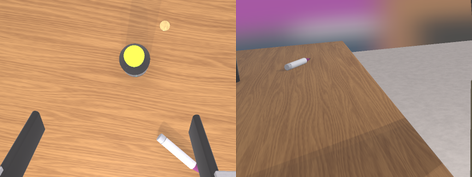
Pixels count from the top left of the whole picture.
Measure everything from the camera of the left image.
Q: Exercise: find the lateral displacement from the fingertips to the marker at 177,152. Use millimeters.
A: From here, 90 mm to the right.
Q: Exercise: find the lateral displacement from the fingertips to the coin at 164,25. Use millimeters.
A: From here, 67 mm to the right.
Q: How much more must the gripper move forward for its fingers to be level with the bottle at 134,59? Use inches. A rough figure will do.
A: Roughly 7 in.
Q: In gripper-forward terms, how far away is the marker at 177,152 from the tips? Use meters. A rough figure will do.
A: 0.14 m along the approach axis.
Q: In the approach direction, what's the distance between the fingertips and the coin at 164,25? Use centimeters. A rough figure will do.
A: Around 30 cm to go.
